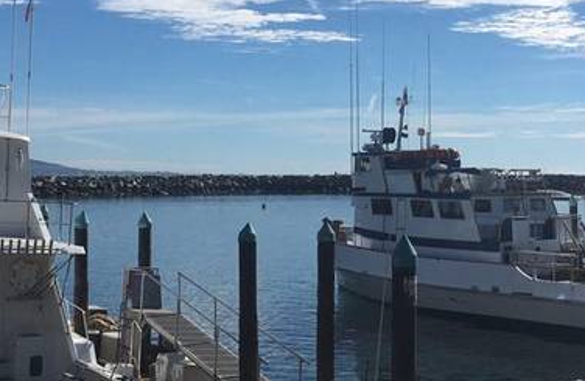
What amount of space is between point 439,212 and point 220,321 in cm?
948

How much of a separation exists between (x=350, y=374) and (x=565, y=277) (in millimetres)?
10025

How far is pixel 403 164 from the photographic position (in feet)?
118

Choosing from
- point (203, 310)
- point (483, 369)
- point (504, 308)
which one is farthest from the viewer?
point (203, 310)

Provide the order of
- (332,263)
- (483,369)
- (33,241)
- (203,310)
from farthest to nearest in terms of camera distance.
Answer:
1. (203,310)
2. (483,369)
3. (332,263)
4. (33,241)

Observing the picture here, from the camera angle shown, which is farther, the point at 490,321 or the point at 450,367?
the point at 490,321

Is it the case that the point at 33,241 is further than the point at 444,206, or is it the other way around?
the point at 444,206

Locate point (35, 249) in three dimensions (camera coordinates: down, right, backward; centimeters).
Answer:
(97, -419, -1425)

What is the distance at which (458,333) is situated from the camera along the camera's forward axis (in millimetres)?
30428

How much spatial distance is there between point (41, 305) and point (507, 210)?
849 inches

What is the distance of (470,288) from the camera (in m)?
31.9

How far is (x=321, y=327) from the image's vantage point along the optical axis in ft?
57.6

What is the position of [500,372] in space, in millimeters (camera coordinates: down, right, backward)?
(5149, 5872, -24597)

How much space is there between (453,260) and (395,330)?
22253 millimetres

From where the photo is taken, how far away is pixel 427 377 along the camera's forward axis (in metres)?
24.0

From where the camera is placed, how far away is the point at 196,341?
18756mm

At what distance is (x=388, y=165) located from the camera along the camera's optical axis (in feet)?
120

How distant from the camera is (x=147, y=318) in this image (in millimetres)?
19454

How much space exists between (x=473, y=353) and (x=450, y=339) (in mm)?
2276

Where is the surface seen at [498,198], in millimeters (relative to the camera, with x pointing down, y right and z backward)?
(300, 7768, -32863)

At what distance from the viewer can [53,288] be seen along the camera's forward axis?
1547 centimetres

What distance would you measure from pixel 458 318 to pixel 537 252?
3.80 meters

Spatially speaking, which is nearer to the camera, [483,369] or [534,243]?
[483,369]
